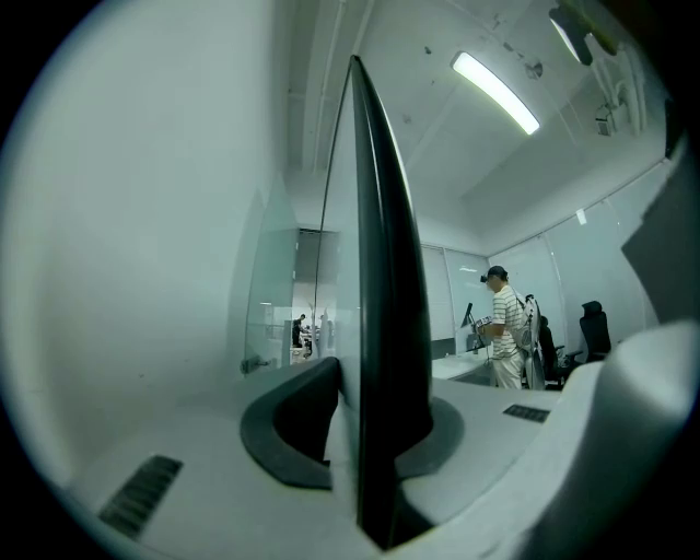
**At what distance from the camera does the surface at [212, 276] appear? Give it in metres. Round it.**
Approximately 0.60m.

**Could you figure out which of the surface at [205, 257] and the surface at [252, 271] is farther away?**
The surface at [252, 271] is more distant.

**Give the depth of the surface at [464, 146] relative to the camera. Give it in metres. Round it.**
I'd say 1.70m.

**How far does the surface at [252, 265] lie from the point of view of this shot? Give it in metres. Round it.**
I'd say 1.01m.

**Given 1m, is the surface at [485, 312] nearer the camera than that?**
No

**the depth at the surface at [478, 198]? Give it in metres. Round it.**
The surface at [478, 198] sits about 2.47m away.

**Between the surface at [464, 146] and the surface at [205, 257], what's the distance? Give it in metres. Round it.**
3.10m or so.

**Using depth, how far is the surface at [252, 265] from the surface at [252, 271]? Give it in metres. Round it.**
Just about 0.04m.

